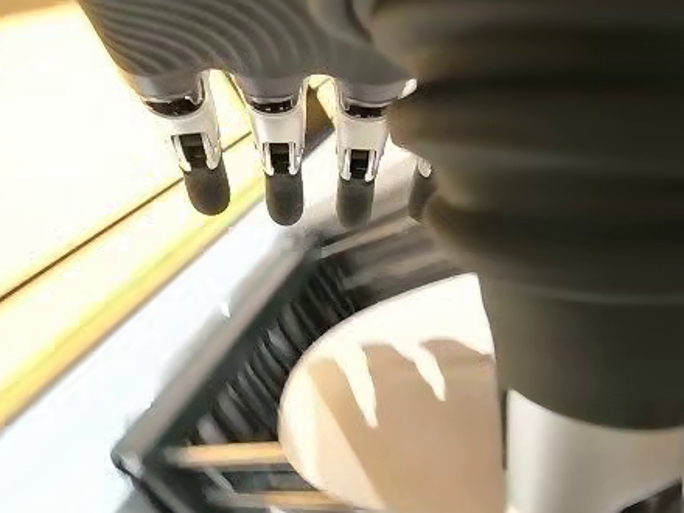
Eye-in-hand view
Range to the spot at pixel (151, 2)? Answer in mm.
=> 73
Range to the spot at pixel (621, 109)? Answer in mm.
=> 48
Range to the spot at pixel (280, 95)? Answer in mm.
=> 136
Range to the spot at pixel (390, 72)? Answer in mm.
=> 102
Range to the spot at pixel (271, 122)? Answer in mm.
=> 150
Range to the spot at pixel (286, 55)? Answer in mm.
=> 83
